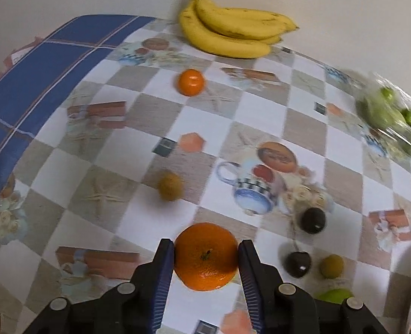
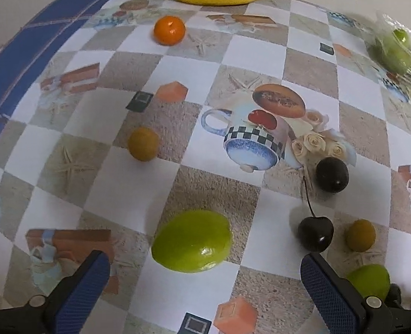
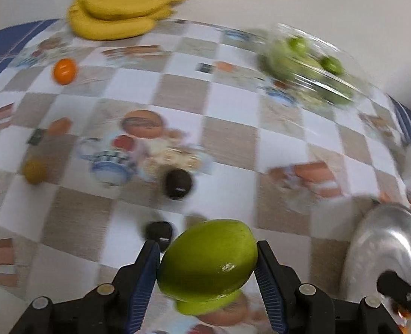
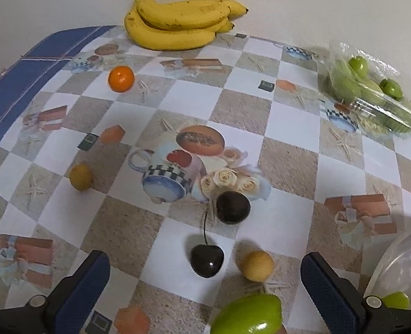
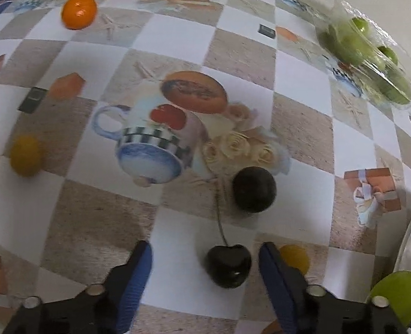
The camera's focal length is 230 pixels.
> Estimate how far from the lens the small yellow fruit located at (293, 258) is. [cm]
about 12.6 centimetres
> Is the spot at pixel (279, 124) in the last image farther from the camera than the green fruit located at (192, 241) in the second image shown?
yes
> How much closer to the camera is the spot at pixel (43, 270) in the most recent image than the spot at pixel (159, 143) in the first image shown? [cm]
15.7 centimetres
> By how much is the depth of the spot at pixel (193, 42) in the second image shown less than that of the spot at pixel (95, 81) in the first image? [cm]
6.9 centimetres
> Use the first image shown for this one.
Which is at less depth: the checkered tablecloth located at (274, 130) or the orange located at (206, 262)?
the orange
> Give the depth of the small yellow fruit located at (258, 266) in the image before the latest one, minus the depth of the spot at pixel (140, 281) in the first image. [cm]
8.7 centimetres
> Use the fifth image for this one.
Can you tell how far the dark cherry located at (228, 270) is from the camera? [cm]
about 11.7 centimetres
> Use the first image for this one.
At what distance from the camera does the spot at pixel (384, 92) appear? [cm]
about 32.9 centimetres
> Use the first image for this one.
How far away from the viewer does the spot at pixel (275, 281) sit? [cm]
about 7.6 centimetres
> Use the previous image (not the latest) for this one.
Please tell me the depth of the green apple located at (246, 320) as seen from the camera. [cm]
about 12.9 centimetres
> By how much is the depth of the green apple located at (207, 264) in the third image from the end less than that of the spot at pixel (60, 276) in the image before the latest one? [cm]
7.0 centimetres
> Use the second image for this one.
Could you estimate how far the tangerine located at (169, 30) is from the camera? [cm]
about 22.2 centimetres
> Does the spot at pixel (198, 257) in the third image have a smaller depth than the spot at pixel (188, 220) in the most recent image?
yes
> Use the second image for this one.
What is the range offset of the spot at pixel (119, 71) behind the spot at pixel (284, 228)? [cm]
about 6.9 centimetres
